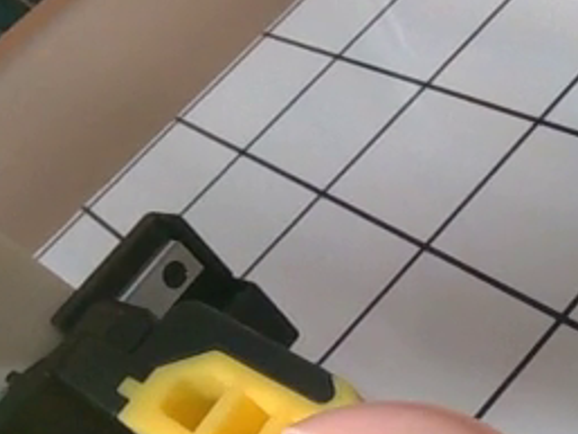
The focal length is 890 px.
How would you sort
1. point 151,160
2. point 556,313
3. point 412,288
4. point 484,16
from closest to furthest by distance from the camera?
point 556,313, point 412,288, point 484,16, point 151,160

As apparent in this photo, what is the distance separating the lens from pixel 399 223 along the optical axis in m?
0.507

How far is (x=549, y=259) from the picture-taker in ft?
1.413

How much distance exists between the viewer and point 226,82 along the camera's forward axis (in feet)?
2.374

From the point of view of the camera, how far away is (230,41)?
0.811 metres

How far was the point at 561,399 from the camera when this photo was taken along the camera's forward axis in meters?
0.376

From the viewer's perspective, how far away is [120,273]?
191 millimetres

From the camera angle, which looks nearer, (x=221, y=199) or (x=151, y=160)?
(x=221, y=199)

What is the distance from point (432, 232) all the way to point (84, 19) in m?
0.386

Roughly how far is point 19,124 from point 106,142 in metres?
0.070

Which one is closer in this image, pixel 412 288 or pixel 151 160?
pixel 412 288

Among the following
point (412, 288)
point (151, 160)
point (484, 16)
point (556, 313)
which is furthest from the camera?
point (151, 160)

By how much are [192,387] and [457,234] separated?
0.340 meters

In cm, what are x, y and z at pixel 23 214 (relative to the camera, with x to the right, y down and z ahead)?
(-21.5, 0.0, 75.6)

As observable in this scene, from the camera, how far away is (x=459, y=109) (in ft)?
1.795

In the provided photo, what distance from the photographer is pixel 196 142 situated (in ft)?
2.241

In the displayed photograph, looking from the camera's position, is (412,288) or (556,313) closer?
(556,313)

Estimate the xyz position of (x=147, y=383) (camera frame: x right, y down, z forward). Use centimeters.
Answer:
(-2.4, 2.9, 15.7)

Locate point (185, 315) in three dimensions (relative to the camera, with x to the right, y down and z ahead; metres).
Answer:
(-0.019, 0.018, 0.164)

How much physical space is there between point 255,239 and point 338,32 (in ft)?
0.661

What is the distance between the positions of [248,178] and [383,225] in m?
0.134

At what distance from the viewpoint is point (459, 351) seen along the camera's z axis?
423 mm

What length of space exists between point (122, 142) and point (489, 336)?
1.373 ft
